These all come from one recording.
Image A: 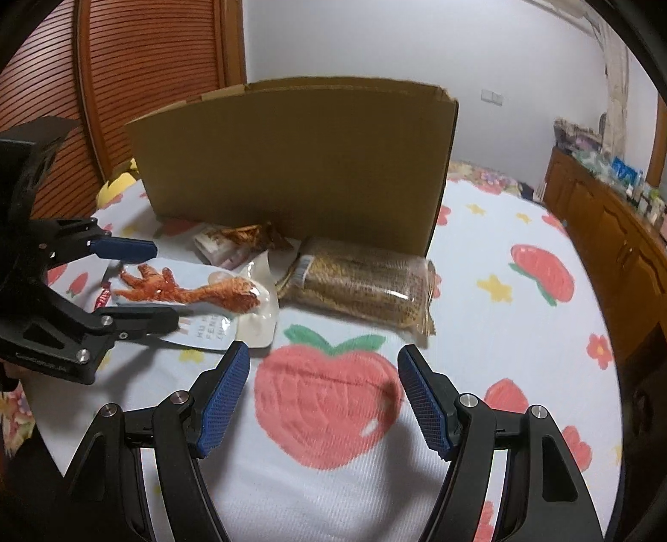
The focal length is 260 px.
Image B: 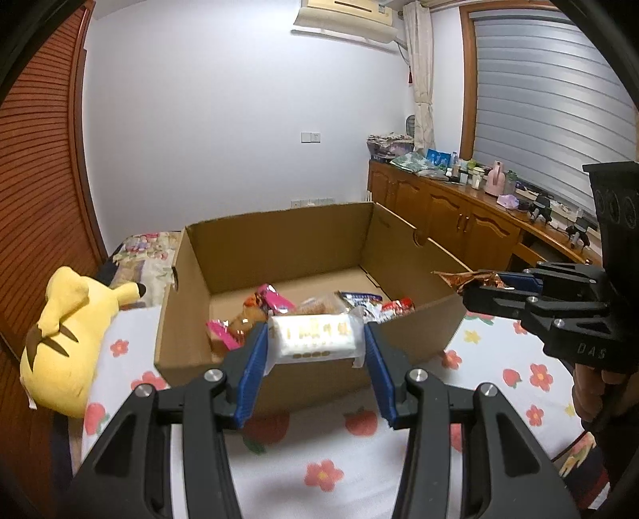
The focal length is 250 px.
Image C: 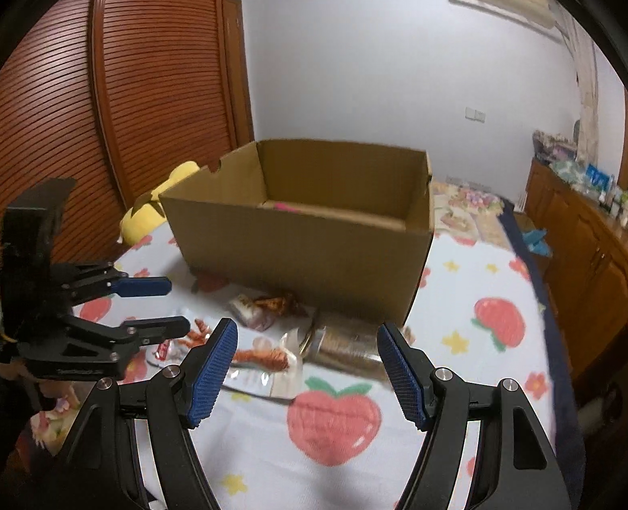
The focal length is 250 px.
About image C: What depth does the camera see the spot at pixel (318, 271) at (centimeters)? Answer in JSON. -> {"estimate_cm": 23.0}
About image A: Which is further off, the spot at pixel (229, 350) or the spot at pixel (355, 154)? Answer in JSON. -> {"estimate": "spot at pixel (355, 154)"}
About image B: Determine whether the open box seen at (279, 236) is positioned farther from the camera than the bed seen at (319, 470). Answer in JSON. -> {"estimate": true}
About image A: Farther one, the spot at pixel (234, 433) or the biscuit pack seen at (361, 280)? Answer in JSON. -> {"estimate": "biscuit pack seen at (361, 280)"}
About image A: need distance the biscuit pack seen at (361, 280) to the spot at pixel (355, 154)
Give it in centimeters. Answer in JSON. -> {"estimate_cm": 7.7}
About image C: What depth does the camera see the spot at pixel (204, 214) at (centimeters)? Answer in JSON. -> {"estimate_cm": 24.1}
